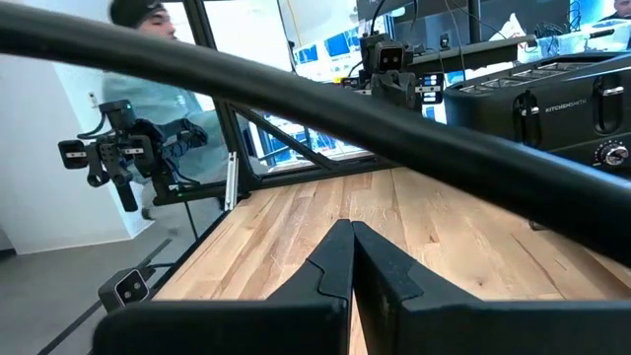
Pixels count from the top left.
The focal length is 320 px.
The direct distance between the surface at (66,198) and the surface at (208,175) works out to 102.7 in.
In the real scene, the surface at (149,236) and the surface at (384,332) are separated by 126.7 in, point to point.
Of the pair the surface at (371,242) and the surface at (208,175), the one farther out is the surface at (208,175).
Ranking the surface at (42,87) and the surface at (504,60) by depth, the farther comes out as the surface at (42,87).
